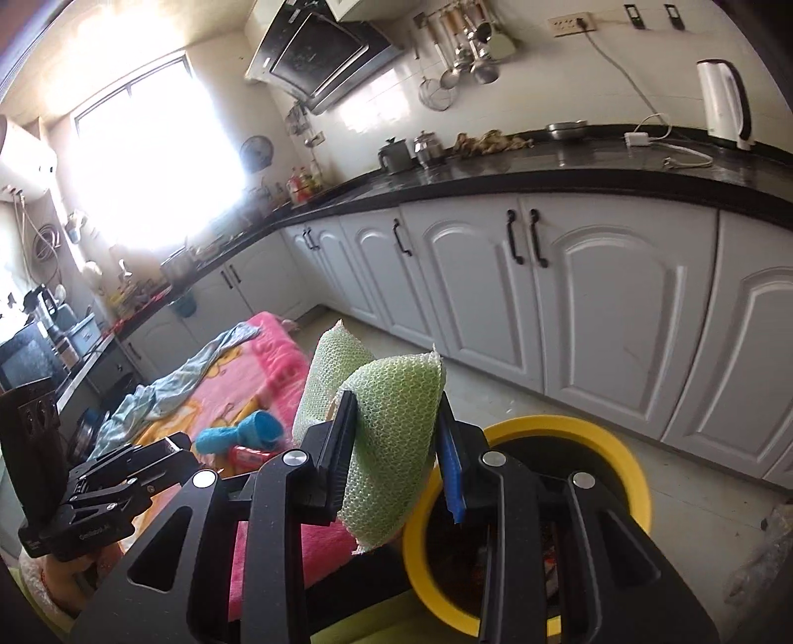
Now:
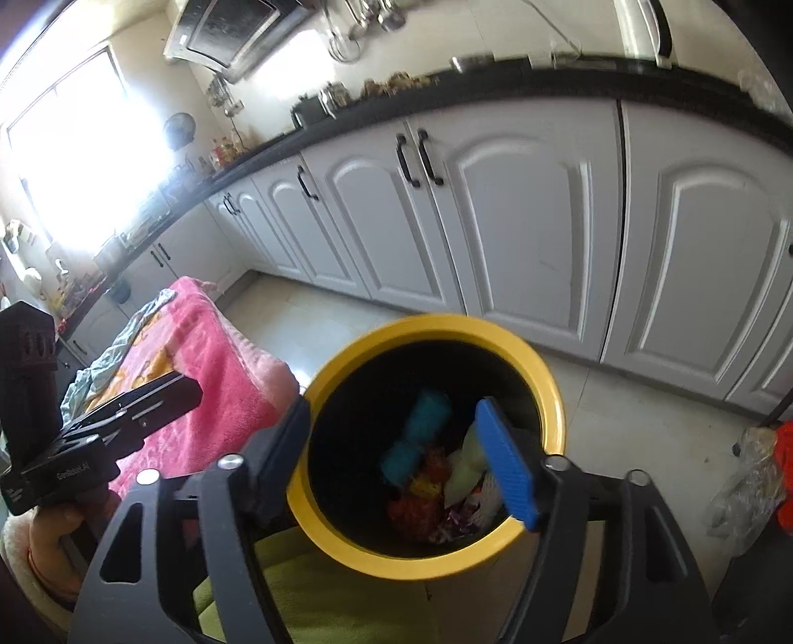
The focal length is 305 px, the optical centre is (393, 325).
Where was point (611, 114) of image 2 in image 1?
[711, 222]
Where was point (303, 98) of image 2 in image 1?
[390, 141]
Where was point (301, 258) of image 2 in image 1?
[380, 306]
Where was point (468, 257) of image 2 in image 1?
[557, 336]
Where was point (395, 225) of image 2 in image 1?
[490, 295]
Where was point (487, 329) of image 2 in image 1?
[593, 431]
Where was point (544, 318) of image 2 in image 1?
[617, 399]
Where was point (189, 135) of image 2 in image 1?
[266, 159]
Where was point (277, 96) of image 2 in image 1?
[361, 134]
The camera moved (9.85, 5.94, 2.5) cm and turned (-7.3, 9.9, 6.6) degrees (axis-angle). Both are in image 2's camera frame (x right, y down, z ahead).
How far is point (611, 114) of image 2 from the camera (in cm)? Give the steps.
Same point in image 1: (711, 222)
Lens distortion: too large to triangulate
Estimated depth ≈ 26.5 cm
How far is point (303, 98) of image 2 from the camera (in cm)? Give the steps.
Same point in image 1: (390, 141)
Lens distortion: too large to triangulate
Estimated depth ≈ 109.6 cm
